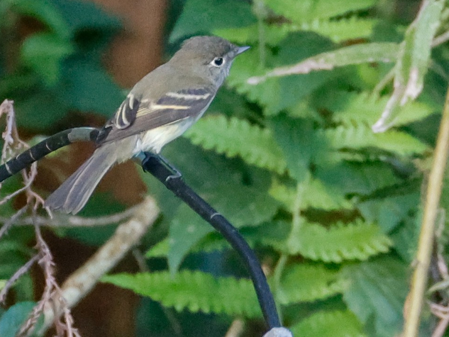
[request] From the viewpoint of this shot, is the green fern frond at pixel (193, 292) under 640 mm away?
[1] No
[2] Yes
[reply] 2
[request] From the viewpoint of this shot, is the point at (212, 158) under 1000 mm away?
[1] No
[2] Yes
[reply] 2
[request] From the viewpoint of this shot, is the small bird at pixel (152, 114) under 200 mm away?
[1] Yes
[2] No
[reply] 2
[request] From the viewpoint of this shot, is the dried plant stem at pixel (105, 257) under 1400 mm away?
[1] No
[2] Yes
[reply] 2
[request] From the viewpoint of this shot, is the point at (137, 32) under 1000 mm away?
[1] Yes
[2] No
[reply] 1
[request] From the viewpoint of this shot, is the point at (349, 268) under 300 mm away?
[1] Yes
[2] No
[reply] 2
